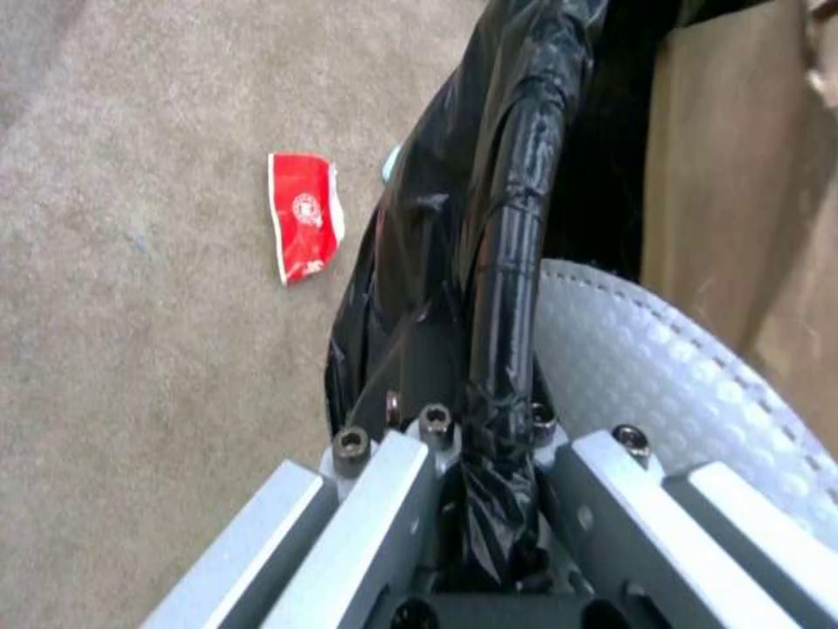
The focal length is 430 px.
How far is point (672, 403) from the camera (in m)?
0.118
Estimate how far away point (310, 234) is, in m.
0.630
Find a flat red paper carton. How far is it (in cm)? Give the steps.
Pixel: (304, 216)
Edge pixels: (273, 220), (342, 210)
Span in the image = √((342 - 273)² + (220 - 210)²) = 70 px
Real span ≈ 10.2 cm
Depth = focal length × real span / span in the image = 430 × 10.2 / 70 = 62.7 cm
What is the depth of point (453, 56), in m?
1.063
